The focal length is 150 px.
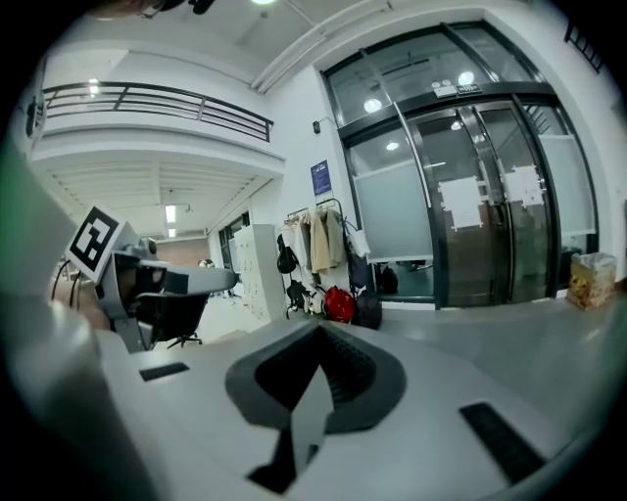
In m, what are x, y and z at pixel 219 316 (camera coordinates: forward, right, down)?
(2.970, -2.370, 1.669)

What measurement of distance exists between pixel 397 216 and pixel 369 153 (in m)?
1.017

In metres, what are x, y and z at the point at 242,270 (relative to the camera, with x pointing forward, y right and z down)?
(2.864, -1.590, 0.488)

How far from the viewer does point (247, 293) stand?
285.6cm

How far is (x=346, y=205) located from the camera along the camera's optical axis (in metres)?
1.857

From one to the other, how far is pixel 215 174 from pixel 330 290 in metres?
2.884

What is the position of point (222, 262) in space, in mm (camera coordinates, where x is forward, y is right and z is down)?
(5702, -4129, 669)

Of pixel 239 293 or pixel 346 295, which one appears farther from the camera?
pixel 239 293

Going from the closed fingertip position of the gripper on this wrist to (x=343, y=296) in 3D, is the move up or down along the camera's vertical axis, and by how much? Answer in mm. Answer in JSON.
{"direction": "down", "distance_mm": 513}

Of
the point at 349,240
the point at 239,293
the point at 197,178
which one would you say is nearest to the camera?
the point at 349,240

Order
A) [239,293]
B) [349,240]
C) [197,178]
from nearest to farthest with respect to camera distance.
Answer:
[349,240]
[197,178]
[239,293]

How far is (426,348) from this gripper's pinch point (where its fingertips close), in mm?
1547

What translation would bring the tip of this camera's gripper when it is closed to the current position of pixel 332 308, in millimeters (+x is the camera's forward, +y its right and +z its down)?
(1478, 165, 640)

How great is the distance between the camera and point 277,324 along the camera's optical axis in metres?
1.958

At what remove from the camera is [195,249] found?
551.7 cm

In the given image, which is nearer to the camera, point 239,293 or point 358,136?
point 358,136

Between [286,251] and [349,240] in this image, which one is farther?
[286,251]

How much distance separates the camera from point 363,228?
2.089m

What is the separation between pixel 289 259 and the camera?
228.1cm

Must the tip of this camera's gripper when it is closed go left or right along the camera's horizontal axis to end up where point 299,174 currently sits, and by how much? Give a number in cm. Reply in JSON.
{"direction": "left", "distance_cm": 30.3}

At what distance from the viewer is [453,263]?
139.1 cm

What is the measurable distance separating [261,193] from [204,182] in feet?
3.996

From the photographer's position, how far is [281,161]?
7.905 feet

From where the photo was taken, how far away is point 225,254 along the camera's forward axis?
17.863 feet

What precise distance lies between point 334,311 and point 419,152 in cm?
220.0

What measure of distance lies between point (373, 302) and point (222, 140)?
2858 mm

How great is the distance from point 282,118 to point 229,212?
2889mm
